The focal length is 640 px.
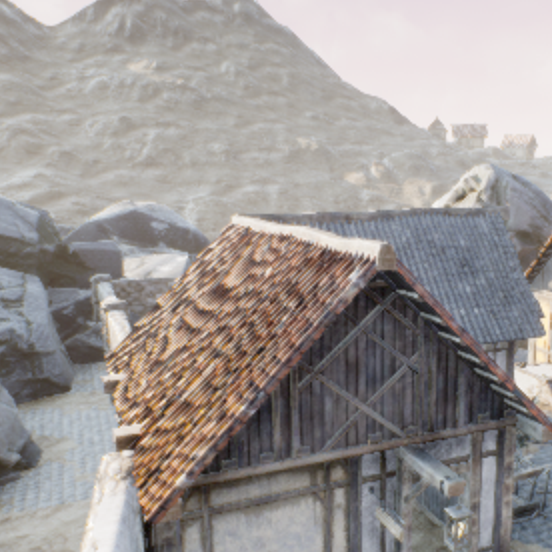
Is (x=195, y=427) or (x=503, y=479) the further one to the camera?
(x=503, y=479)

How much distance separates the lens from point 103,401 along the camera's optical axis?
21129 millimetres

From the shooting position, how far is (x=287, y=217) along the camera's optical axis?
619 inches

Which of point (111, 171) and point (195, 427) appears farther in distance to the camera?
point (111, 171)

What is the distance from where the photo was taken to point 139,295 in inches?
1049

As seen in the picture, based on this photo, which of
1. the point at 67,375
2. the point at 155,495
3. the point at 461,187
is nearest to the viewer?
the point at 155,495

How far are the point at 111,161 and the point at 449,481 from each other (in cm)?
7053

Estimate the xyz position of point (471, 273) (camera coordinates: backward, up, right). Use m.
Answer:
(-16.16, 0.05, 5.11)

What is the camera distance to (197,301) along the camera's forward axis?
12.7 meters

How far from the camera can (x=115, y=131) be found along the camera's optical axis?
80962 mm

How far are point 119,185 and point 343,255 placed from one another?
60.9 meters

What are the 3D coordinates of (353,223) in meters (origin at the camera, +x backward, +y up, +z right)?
(-16.16, 1.29, 2.01)

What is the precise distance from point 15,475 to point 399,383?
1075cm

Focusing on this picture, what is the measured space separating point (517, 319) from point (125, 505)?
11168mm

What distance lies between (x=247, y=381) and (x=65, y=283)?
67.9 ft

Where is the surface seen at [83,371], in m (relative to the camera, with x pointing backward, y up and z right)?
(-24.66, -3.62, -6.97)

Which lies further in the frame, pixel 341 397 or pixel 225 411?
pixel 341 397

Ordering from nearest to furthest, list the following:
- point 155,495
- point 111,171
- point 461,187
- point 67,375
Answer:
point 155,495 < point 67,375 < point 461,187 < point 111,171

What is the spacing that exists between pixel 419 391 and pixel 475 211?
9.45 m

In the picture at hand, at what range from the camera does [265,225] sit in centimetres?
1276

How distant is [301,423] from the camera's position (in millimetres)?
8699

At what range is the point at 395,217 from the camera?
651 inches

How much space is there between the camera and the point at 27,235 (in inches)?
1064
